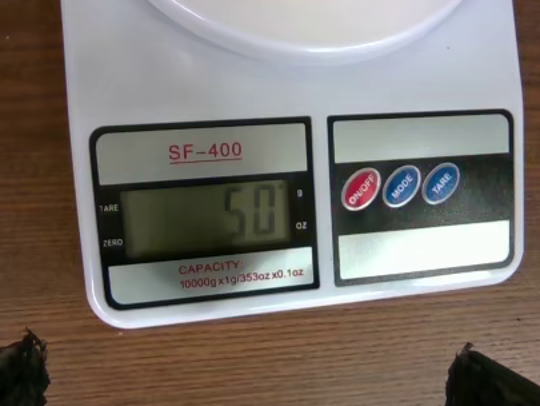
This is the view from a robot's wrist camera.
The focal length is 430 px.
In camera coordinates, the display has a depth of 13.7cm.
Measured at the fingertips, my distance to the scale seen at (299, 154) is 7.2cm.
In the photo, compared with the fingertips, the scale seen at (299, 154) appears higher.
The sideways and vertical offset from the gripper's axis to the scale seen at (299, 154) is 1.5cm to the right and 2.9cm up.
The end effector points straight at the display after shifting 1.1cm to the left and 1.2cm up.
